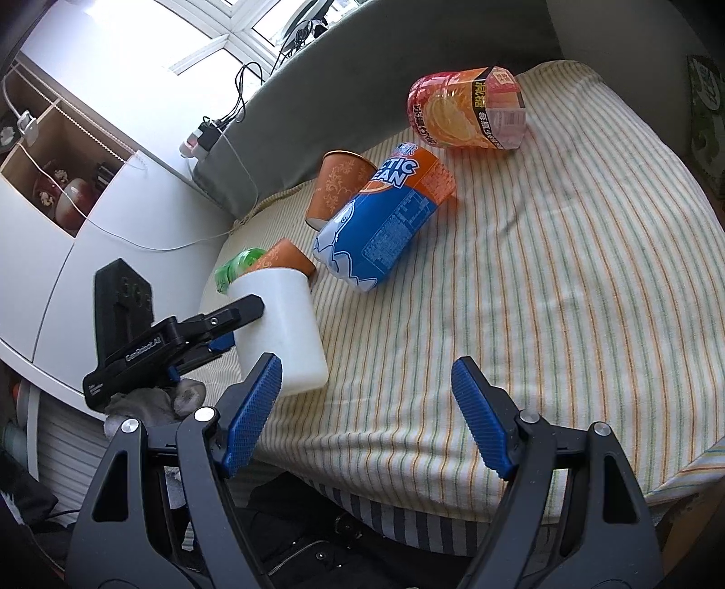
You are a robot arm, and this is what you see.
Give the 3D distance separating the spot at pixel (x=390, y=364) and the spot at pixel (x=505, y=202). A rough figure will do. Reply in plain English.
My estimate is 6 inches.

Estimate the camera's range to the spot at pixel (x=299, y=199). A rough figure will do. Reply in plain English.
It's 19 inches away.

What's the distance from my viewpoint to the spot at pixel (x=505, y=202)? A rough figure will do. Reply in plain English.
Roughly 8 inches.

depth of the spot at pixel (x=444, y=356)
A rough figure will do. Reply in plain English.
Approximately 7 inches.

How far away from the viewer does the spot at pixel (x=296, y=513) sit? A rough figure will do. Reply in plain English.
Maybe 12 inches.

